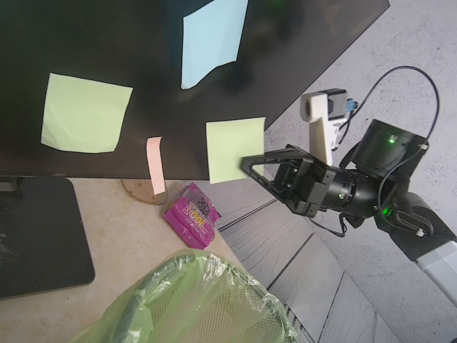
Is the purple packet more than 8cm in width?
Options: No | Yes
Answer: Yes
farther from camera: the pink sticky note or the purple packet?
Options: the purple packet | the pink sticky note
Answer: the purple packet
